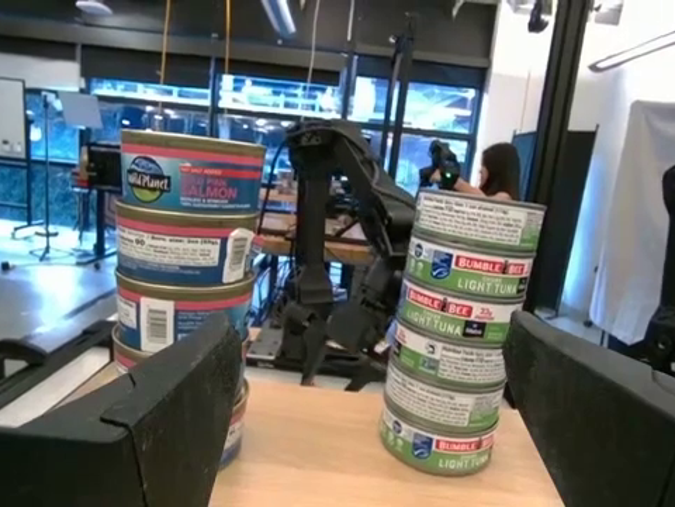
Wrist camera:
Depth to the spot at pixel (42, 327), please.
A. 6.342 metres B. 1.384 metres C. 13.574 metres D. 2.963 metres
D. 2.963 metres
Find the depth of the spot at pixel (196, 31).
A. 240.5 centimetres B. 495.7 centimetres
B. 495.7 centimetres
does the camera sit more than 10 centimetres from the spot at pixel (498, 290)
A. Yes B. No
A. Yes
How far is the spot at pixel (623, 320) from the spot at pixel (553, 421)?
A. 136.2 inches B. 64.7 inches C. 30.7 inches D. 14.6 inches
A. 136.2 inches
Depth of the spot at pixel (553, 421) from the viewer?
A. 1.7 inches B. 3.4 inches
B. 3.4 inches
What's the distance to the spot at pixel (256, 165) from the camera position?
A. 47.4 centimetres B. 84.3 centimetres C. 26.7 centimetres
C. 26.7 centimetres
